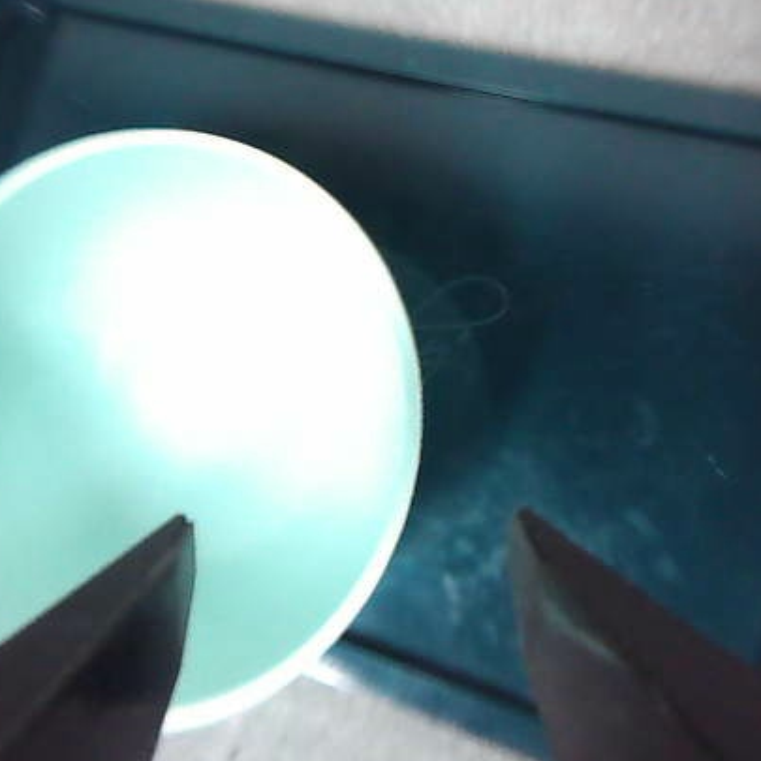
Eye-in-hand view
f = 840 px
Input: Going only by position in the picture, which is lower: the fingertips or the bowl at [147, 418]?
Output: the fingertips
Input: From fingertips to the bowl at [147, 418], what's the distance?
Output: 0.116 metres
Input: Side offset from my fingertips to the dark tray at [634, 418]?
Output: 0.067 metres to the right
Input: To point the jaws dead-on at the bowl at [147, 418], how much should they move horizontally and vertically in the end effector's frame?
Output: 0.054 metres to the left and 0.029 metres down
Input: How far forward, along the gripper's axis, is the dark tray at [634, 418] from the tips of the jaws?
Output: 0.076 metres
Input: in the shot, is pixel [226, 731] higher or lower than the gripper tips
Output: lower
